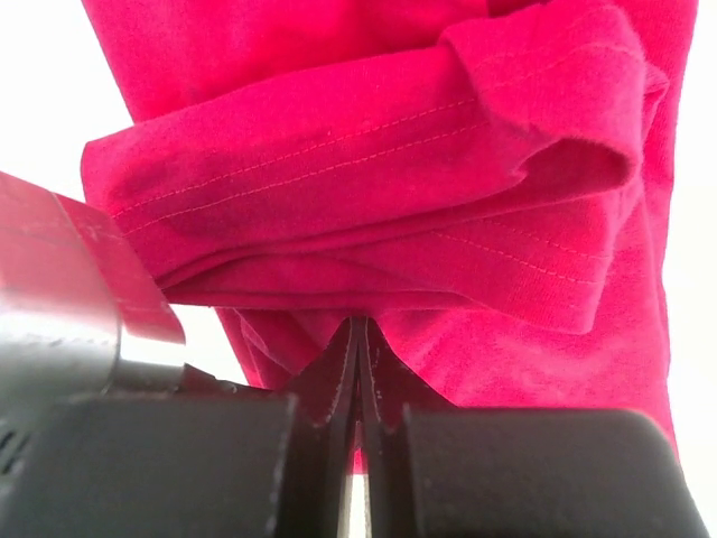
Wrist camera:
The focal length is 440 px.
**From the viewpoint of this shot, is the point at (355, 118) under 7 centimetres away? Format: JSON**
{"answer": false}

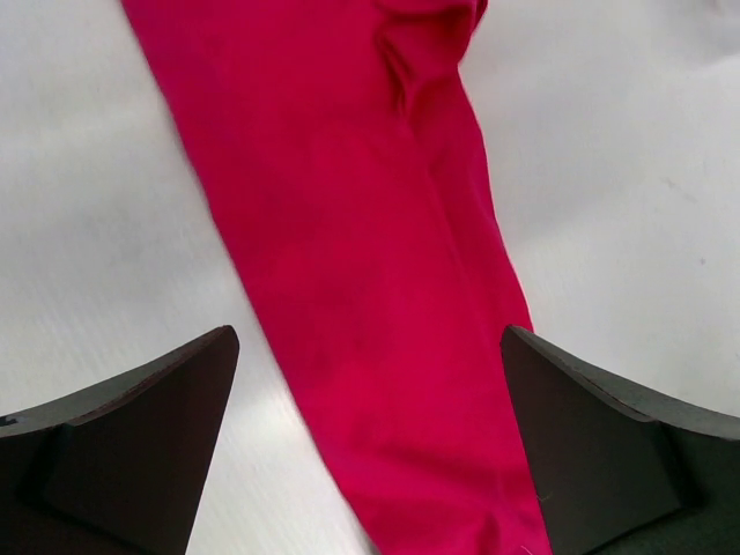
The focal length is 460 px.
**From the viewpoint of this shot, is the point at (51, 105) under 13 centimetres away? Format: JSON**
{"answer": false}

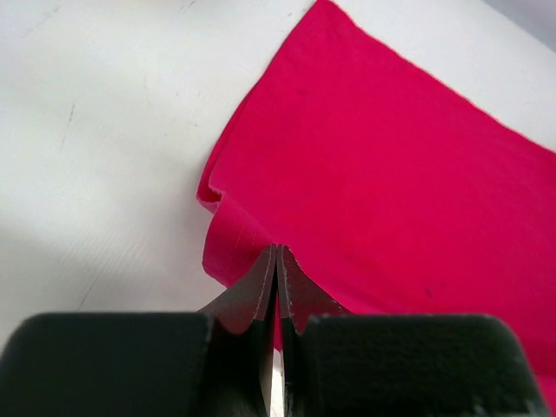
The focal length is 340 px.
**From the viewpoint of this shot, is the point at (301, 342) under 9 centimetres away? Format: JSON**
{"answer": true}

